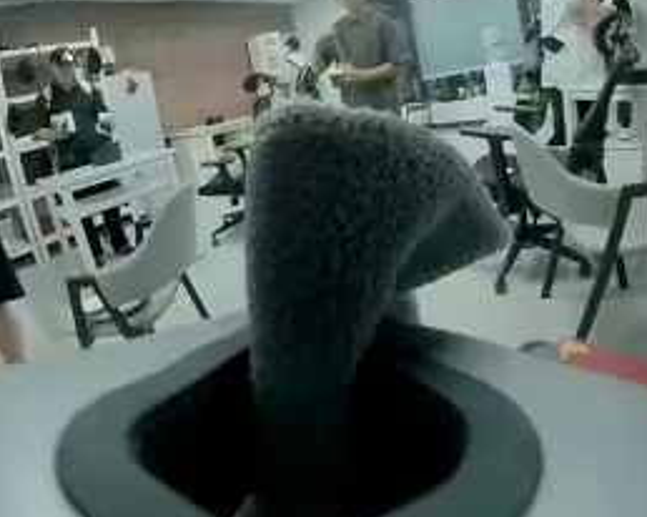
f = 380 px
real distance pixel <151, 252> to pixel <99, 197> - 1.75 meters.
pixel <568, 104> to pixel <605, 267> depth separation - 0.81 meters.
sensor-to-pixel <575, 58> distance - 1.69 meters.
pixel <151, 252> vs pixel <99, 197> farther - Pixel <99, 197>.
